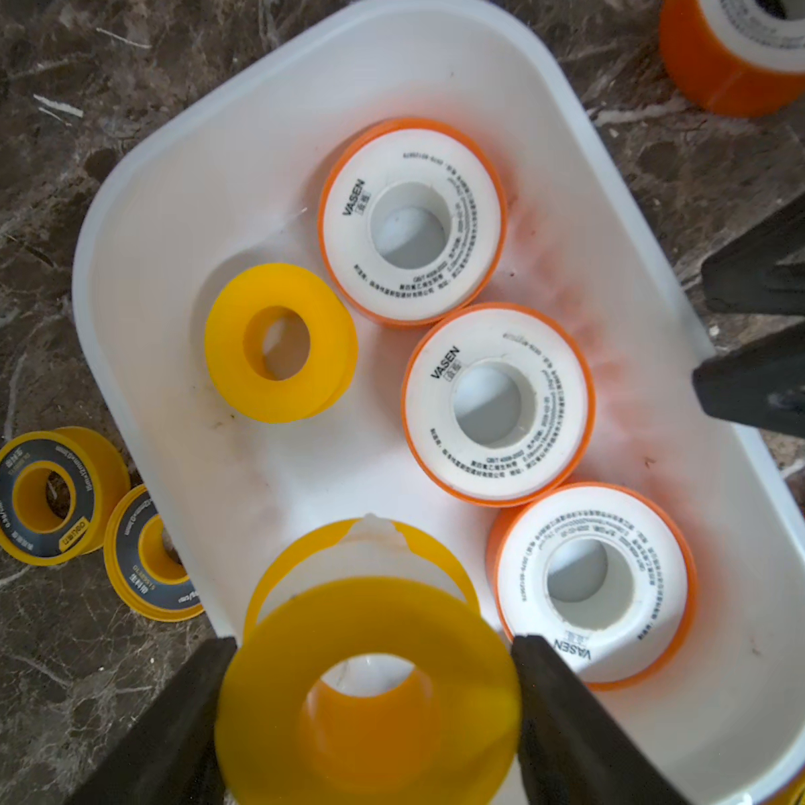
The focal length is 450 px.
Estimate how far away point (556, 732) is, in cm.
7.2
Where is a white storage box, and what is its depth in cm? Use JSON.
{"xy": [204, 205], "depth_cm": 16.7}
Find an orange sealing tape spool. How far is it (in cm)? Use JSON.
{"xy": [745, 51], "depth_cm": 16.5}
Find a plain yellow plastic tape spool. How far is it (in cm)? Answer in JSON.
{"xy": [276, 289], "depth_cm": 17.3}
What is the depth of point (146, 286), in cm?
16.1
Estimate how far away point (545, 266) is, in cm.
17.6
